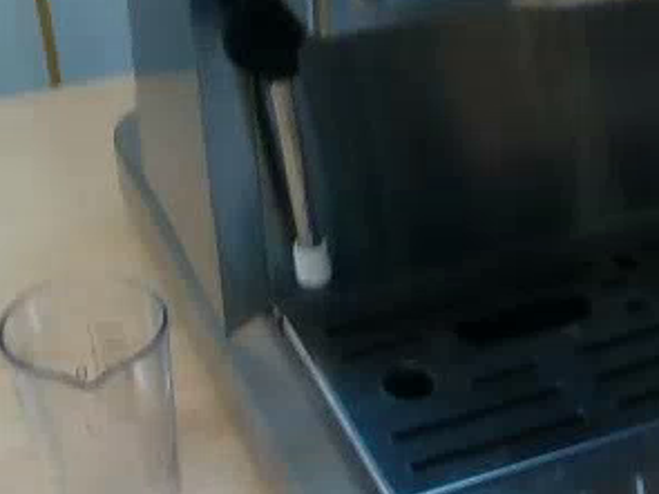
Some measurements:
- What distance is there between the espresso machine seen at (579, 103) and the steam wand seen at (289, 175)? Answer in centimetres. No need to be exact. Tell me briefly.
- About 12 centimetres, straight-line.
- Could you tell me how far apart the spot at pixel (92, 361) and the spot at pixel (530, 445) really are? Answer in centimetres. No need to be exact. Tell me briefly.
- 15 centimetres or so.
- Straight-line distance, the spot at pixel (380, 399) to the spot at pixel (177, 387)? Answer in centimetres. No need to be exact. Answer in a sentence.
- I get 13 centimetres.
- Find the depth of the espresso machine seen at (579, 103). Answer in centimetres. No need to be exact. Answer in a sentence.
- The camera is 52 centimetres from the espresso machine seen at (579, 103).
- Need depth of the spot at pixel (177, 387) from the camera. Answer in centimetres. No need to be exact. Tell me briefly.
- Somewhere near 57 centimetres.
